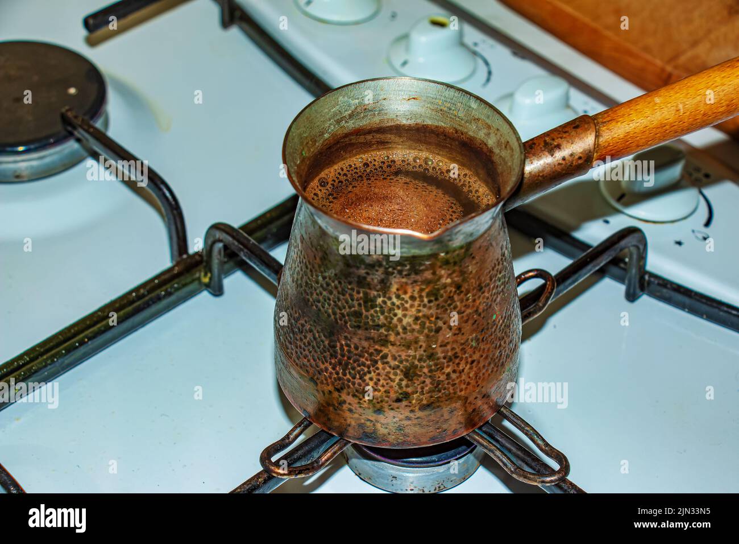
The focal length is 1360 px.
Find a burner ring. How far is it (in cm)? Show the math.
Pixel: (414, 466)
Endpoints: (349, 468), (480, 463)
Apparent span = sqrt((480 - 349)^2 + (468 - 463)^2) = 131 px
True span ≈ 5.1 cm
Depth = focal length * true span / apparent span = 1360 * 5.1 / 131 = 52.9 cm
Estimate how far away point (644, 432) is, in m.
0.56
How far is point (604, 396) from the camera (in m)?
0.57
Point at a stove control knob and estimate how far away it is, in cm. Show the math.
Pixel: (650, 185)
Endpoints: (598, 177), (698, 193)
Apparent span = sqrt((698 - 598)^2 + (193 - 177)^2) = 101 px
True span ≈ 4.6 cm
Depth = focal length * true span / apparent span = 1360 * 4.6 / 101 = 61.9 cm
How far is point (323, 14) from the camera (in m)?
0.71
